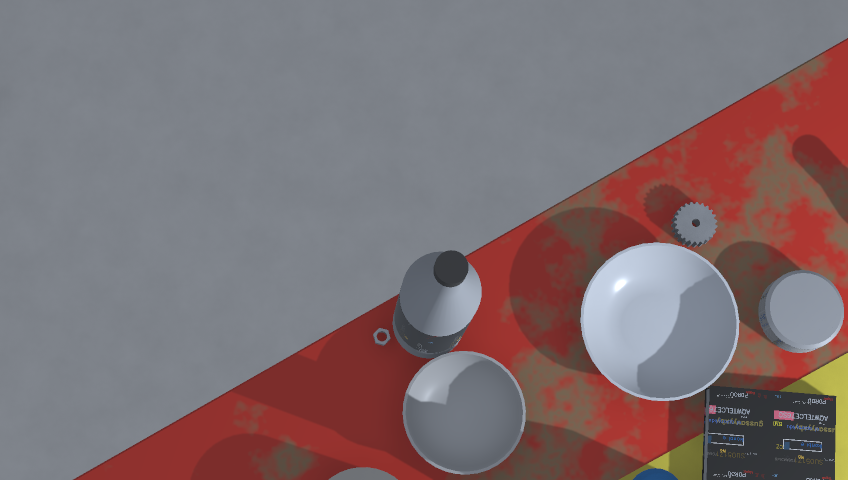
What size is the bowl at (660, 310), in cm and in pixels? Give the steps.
Actual span ≈ 16.6 cm
Edges: (660, 243), (660, 400)
Span in pixels = 400 - 243 = 157 px
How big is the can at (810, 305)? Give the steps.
Actual span ≈ 8.9 cm
Edges: (766, 335), (836, 288)
Span in pixels = sqrt((836 - 766)^2 + (335 - 288)^2) = 84 px
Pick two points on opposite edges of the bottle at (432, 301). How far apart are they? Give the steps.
Actual span ≈ 7.2 cm
Edges: (401, 286), (470, 320)
Span in pixels = sqrt((470 - 401)^2 + (320 - 286)^2) = 77 px
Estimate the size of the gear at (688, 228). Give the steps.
Actual span ≈ 4.9 cm
Edges: (677, 240), (708, 209)
Span in pixels = sqrt((708 - 677)^2 + (240 - 209)^2) = 44 px
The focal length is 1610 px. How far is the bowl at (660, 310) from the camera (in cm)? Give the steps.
Depth = focal length * actual span / span in pixels = 1610 * 16.6 / 157 = 170.2 cm
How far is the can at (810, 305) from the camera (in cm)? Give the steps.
Depth = focal length * actual span / span in pixels = 1610 * 8.9 / 84 = 170.6 cm
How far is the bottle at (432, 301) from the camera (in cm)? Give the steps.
Depth = focal length * actual span / span in pixels = 1610 * 7.2 / 77 = 150.5 cm
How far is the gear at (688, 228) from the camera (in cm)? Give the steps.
Depth = focal length * actual span / span in pixels = 1610 * 4.9 / 44 = 179.3 cm
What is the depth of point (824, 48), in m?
2.50
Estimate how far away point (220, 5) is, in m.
2.46
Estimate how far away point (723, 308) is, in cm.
169.9
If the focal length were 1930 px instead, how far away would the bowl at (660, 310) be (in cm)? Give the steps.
Depth = focal length * actual span / span in pixels = 1930 * 16.6 / 157 = 204.1 cm
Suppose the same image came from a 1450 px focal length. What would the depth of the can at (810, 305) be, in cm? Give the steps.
Depth = focal length * actual span / span in pixels = 1450 * 8.9 / 84 = 153.6 cm
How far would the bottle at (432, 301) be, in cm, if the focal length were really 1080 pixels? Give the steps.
Depth = focal length * actual span / span in pixels = 1080 * 7.2 / 77 = 101.0 cm
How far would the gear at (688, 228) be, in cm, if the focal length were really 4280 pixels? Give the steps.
Depth = focal length * actual span / span in pixels = 4280 * 4.9 / 44 = 476.6 cm
